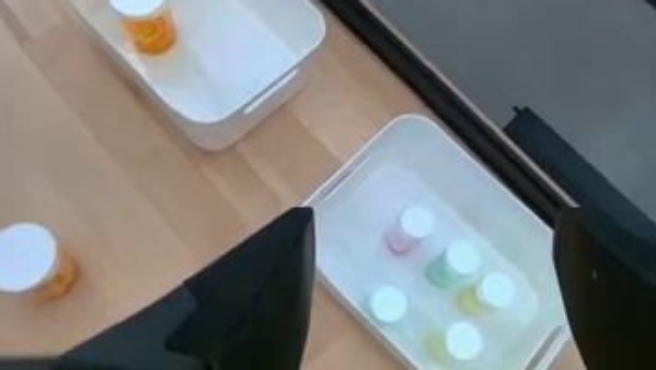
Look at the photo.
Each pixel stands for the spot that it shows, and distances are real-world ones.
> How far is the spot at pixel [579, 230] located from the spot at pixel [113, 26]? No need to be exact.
about 20 inches
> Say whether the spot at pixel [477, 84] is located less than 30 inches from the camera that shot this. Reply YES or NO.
NO
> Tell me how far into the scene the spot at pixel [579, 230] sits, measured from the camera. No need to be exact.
about 4 inches
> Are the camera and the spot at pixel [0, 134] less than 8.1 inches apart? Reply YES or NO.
NO
